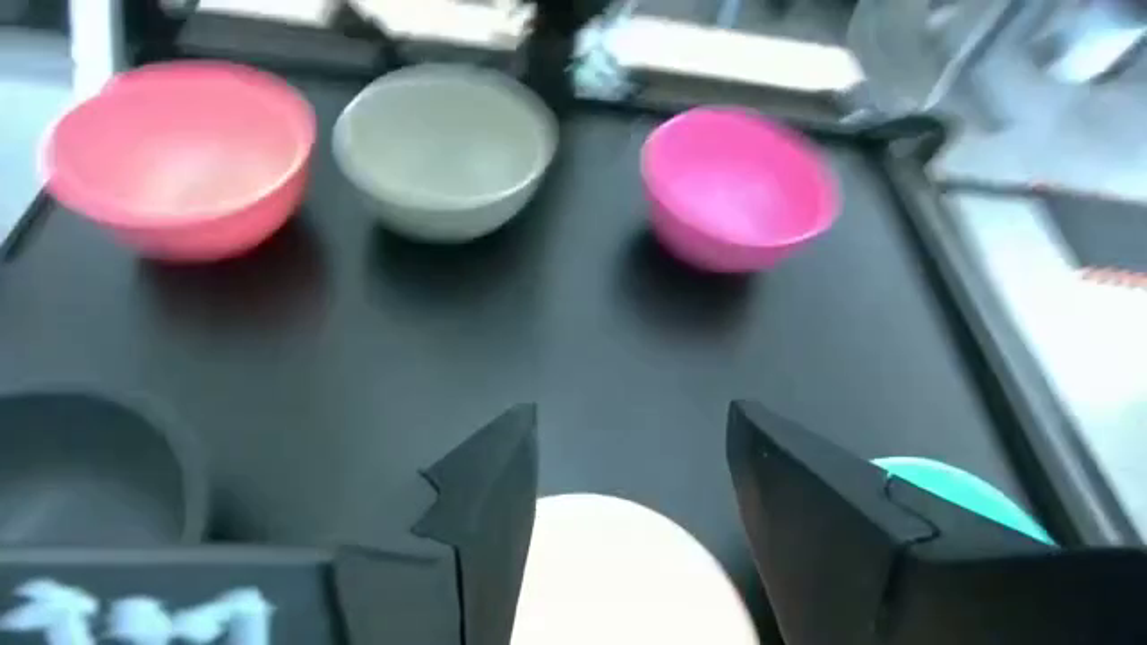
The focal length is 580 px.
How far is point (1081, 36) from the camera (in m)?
2.608
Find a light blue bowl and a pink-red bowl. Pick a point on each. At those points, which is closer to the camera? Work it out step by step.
Light blue bowl: at (950, 482), depth: about 33.2 cm
Pink-red bowl: at (735, 172), depth: about 50.7 cm
Depths: 33.2 < 50.7
Closer to the camera: light blue bowl
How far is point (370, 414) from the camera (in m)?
0.365
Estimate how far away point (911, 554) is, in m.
0.055
